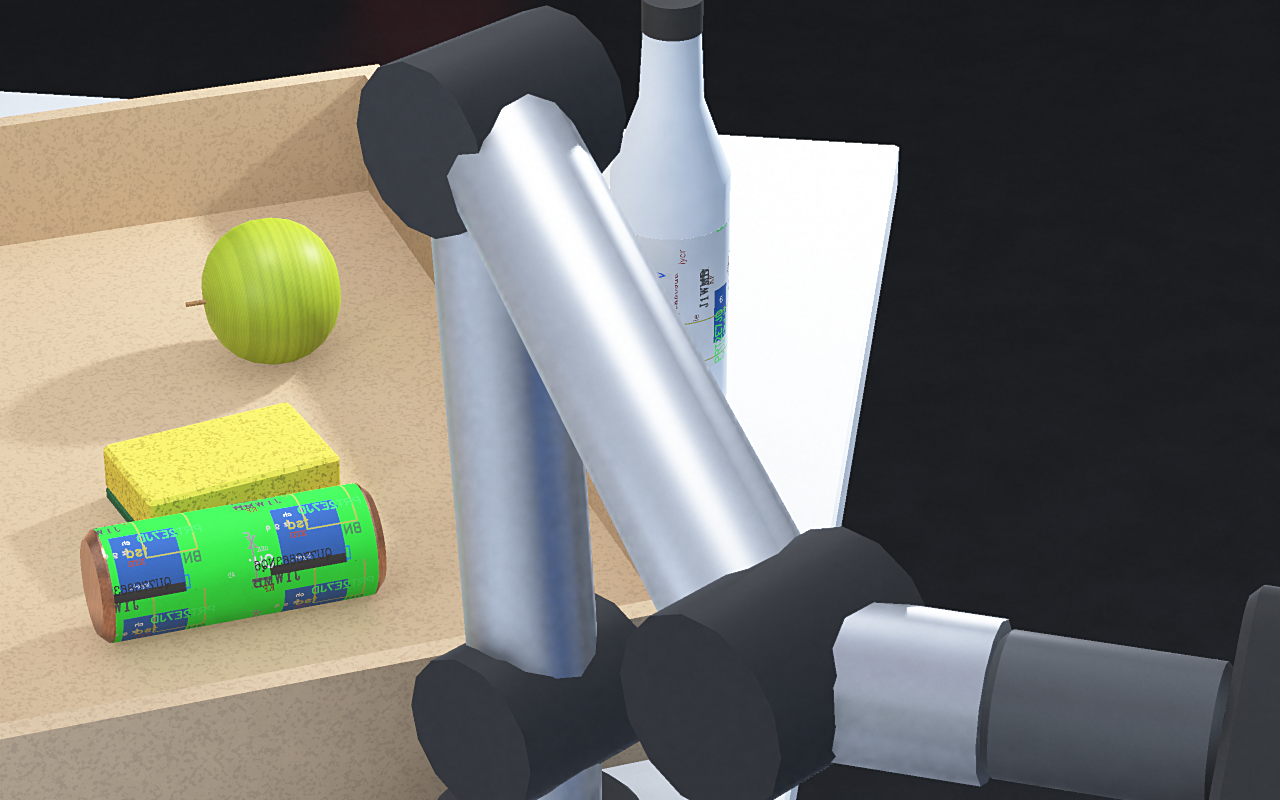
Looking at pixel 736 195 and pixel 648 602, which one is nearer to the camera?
pixel 648 602

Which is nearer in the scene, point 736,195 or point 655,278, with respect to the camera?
point 655,278

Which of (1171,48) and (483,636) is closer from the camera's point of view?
(483,636)

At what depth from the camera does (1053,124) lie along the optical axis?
4.108 metres

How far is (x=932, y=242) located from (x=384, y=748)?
228.9 cm

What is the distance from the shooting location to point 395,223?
2128 mm

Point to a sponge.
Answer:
(218, 464)

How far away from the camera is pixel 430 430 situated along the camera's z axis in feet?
6.328

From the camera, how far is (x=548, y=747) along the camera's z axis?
151.3cm

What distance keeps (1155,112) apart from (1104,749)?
9.939 ft

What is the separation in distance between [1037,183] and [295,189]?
1.925 m

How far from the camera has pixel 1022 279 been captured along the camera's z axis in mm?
3785

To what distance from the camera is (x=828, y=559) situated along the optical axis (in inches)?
47.67

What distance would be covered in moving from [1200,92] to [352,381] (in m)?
2.362

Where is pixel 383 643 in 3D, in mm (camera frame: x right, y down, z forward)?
(-118, 112, 1753)

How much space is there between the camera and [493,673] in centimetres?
151.0

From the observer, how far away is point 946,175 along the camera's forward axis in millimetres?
3994

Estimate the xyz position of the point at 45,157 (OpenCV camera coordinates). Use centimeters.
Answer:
(-32.7, -13.3, 209.3)
